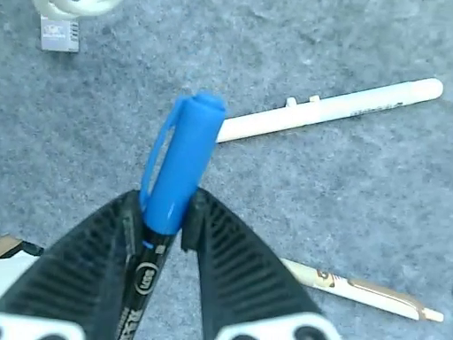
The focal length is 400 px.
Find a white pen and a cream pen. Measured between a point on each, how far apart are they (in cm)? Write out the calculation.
White pen: at (333, 108), depth ≈ 21.1 cm
Cream pen: at (351, 287), depth ≈ 22.9 cm
Offset across the image ≈ 10.3 cm
Depth offset = 22.9 − 21.1 = 1.8 cm
Distance = √(offset across the image² + depth offset²) = √(10.3² + 1.8²) = 10.5 cm
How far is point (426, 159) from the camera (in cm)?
21.7
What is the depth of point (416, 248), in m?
0.228
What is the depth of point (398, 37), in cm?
20.7
